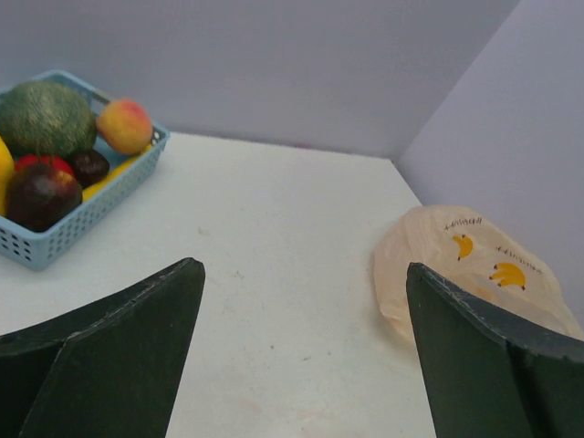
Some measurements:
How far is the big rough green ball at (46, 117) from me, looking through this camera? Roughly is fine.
21 inches.
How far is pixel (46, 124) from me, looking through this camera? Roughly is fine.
22 inches.
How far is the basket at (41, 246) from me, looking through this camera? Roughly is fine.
18 inches.
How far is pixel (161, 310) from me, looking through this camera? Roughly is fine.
4 inches.
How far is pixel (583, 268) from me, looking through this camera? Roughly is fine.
30 inches.
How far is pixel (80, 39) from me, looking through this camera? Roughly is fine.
25 inches.
